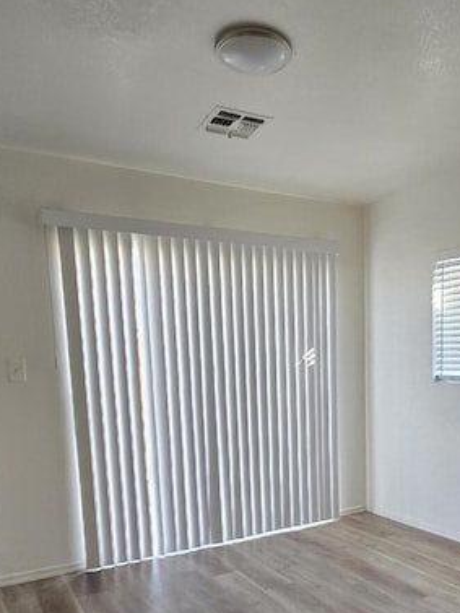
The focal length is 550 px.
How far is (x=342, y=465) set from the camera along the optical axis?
425cm

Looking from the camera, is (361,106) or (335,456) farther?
(335,456)

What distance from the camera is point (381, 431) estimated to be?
4.18 m

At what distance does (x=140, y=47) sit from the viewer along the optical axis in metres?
2.47

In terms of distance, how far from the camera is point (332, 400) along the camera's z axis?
423 cm

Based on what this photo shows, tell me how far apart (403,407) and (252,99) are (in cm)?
230

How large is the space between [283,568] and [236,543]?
616mm

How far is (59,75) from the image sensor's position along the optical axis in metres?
2.75

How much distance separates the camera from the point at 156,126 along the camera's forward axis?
3.19m

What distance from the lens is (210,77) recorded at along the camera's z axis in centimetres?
265

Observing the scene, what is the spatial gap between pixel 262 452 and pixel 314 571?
1054 mm

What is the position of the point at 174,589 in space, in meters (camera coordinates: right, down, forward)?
(-0.32, 1.62, 2.95)

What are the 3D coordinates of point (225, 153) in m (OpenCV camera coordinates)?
(0.02, -0.80, 3.55)

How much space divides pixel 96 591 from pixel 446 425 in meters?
2.44

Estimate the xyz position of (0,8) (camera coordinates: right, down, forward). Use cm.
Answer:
(-71, -91, 230)

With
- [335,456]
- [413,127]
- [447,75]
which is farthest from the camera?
[335,456]

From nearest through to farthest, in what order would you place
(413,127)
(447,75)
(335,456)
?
1. (447,75)
2. (413,127)
3. (335,456)

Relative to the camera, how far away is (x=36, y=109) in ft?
10.1

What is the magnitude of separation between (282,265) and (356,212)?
864mm

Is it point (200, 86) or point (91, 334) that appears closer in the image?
point (200, 86)

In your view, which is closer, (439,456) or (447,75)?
(447,75)

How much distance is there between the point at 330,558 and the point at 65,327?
215cm

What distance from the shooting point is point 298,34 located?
2326 mm
